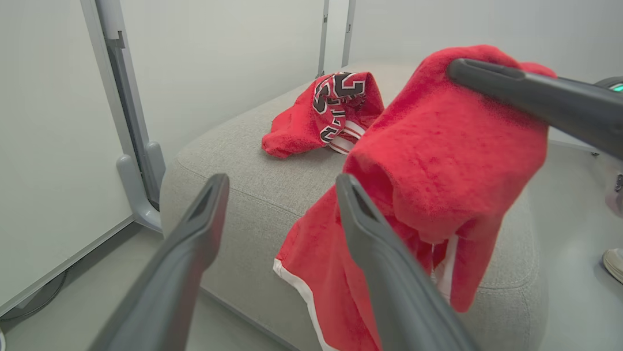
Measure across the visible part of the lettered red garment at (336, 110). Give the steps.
Physical size ~ 14.3 cm
Edge pixels: (292, 153), (373, 77)
Apparent size = sqrt((373 - 292)**2 + (153 - 77)**2) = 111 px
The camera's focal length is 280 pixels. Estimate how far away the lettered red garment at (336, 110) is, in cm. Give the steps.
Depth = focal length * physical size / apparent size = 280 * 14.3 / 111 = 36.1 cm
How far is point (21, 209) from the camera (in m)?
0.485
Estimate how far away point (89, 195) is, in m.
0.593
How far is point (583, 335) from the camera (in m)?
0.530
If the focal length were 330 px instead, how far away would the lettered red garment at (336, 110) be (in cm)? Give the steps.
Depth = focal length * physical size / apparent size = 330 * 14.3 / 111 = 42.5 cm
